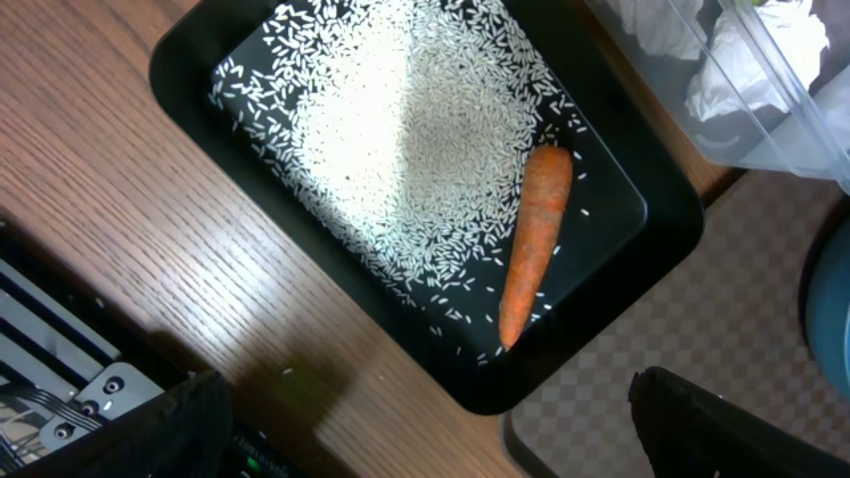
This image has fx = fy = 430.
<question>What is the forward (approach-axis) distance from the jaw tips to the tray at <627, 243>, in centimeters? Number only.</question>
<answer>19.0</answer>
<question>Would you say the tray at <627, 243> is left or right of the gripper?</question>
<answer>right</answer>
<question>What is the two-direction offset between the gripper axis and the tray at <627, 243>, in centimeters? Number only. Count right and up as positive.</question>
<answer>13.5, -5.8</answer>
